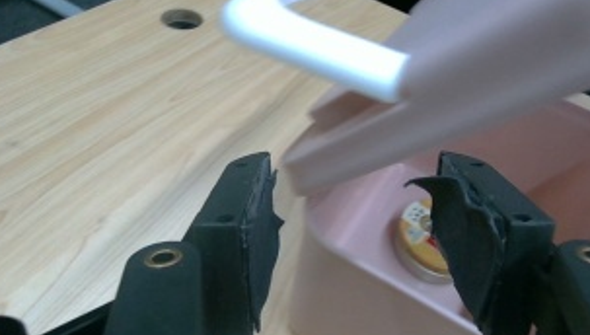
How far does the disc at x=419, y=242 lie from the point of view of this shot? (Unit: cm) 32.0 centimetres.
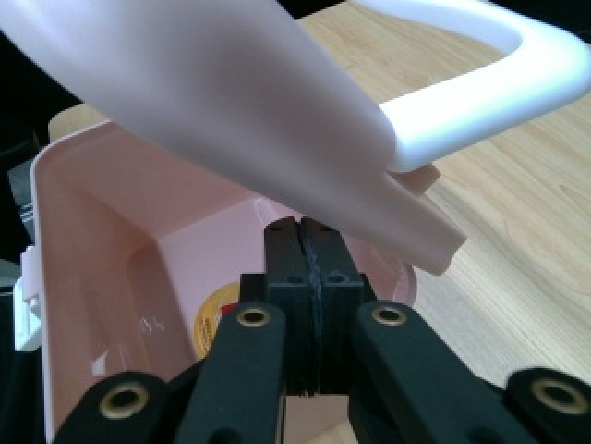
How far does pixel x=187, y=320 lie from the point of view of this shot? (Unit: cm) 30.3 centimetres.
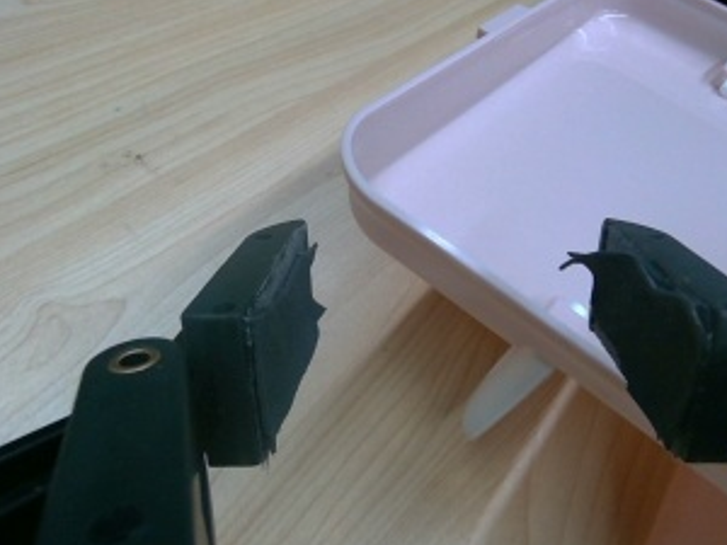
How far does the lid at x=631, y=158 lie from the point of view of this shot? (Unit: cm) 20.1 centimetres.
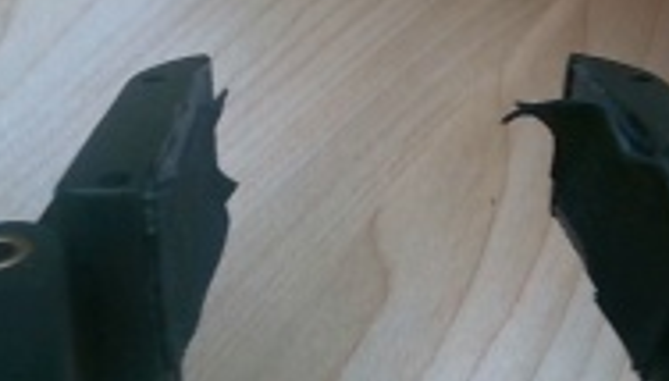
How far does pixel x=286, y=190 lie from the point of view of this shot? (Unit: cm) 16.8 centimetres.
